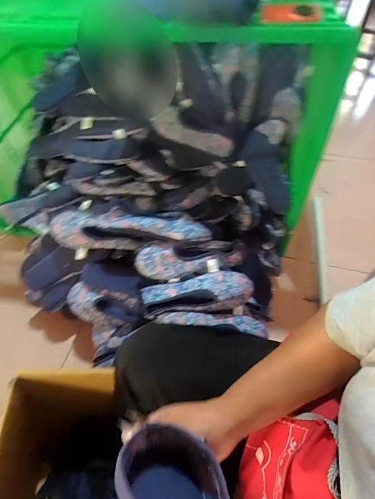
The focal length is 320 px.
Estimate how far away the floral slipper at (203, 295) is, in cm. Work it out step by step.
Edges: (142, 303), (253, 286)
True size parallel to the image plane ≈ 25.9 cm
Size in pixels = √((253 − 142)² + (303 − 286)²) = 112 px
Distance from the camera = focal length × true size ÷ size in pixels = 320 × 25.9 ÷ 112 = 74.0 cm
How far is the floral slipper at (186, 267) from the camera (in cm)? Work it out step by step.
Edges: (134, 261), (242, 261)
True size parallel to the image plane ≈ 25.7 cm
Size in pixels = 242 − 134 = 108 px
Distance from the camera = focal length × true size ÷ size in pixels = 320 × 25.7 ÷ 108 = 76.1 cm
